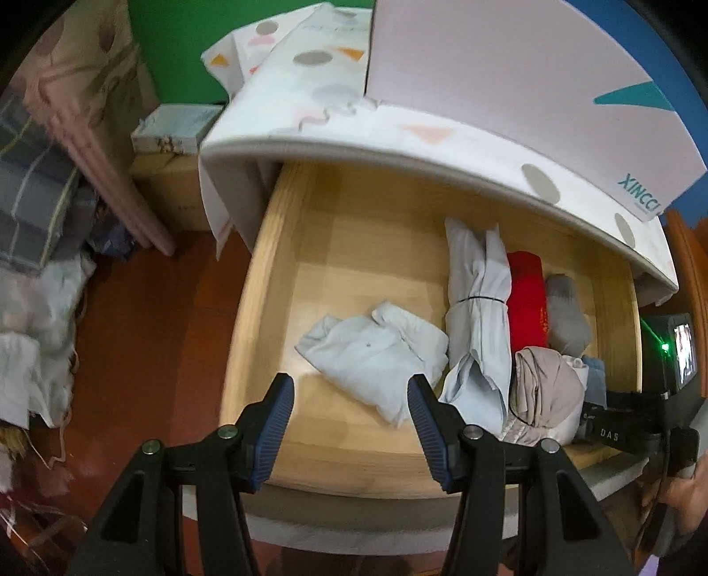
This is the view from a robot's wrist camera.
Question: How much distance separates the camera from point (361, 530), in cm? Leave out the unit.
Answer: 9.8

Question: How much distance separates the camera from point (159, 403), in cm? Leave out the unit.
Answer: 49.8

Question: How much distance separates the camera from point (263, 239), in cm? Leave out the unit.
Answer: 18.2

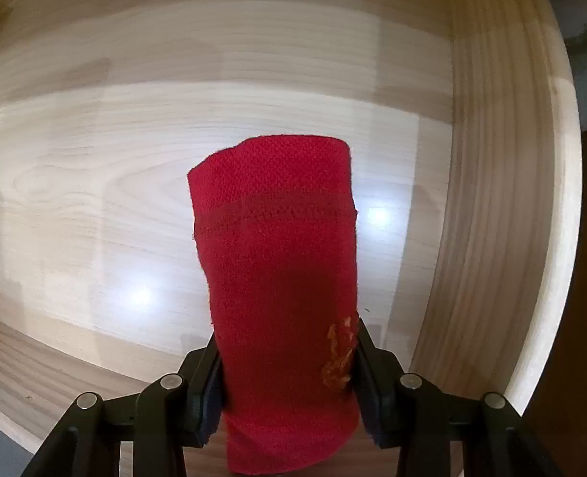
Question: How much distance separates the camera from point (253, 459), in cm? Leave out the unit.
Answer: 8.3

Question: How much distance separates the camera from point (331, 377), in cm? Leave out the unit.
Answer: 8.0

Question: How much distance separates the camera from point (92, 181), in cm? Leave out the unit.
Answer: 12.4

